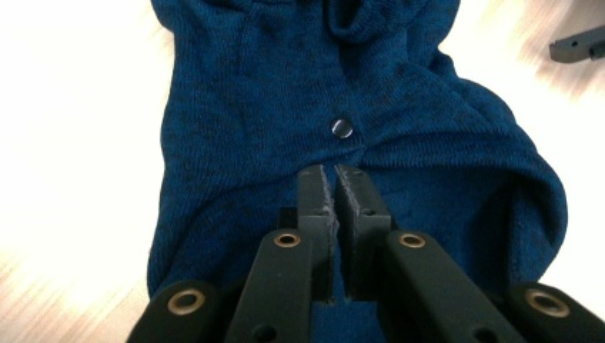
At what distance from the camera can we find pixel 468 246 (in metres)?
0.177

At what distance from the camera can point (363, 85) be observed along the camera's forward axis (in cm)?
18.4

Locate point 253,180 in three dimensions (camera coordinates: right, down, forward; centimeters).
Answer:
(-2.5, 0.5, 16.1)

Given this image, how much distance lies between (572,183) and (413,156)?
12.1 cm

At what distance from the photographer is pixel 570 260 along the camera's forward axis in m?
0.190

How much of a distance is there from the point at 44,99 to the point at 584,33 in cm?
31.8

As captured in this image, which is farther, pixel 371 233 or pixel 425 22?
pixel 425 22

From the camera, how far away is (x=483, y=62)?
21.2 centimetres

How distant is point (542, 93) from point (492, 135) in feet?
0.296

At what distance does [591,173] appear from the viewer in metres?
0.203

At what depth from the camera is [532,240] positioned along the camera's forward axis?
163mm

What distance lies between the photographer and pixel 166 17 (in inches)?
7.17

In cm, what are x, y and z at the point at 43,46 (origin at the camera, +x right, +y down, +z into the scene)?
(-15.6, -7.5, 18.6)

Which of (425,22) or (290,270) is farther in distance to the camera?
(425,22)

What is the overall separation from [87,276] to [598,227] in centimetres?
30.7

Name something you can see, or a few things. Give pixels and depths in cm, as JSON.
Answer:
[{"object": "small dark button", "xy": [343, 127], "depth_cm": 17.5}, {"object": "fabric", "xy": [236, 107], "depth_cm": 17.3}]

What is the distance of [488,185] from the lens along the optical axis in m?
0.174

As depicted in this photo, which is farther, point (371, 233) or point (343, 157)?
point (343, 157)
